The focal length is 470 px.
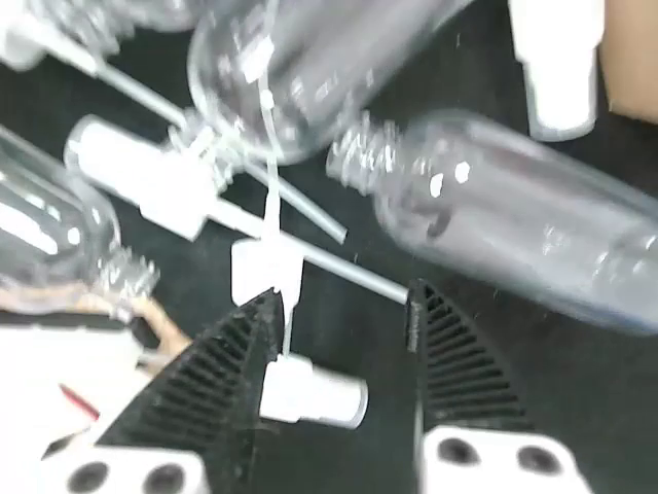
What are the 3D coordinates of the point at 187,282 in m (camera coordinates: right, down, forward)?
(-0.048, 0.014, 0.164)

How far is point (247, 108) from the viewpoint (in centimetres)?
14.0

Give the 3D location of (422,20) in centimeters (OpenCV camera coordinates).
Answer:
(2.9, -6.5, 13.7)

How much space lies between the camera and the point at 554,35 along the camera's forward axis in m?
0.133

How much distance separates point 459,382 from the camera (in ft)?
0.307

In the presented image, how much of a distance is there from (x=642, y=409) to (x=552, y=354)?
0.185 feet

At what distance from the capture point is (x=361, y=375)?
0.606 ft

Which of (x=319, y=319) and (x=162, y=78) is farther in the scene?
(x=319, y=319)

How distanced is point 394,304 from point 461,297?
0.083 feet

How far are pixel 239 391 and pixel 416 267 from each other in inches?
3.55

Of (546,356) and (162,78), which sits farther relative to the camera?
(546,356)

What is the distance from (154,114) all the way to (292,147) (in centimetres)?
4.3

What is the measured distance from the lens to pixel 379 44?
0.456 feet

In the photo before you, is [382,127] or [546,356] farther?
[546,356]

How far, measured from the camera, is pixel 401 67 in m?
0.142

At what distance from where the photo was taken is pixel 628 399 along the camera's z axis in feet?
0.652

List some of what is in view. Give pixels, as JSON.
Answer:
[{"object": "bottle", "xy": [525, 232]}]

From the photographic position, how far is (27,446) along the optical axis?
0.578 feet
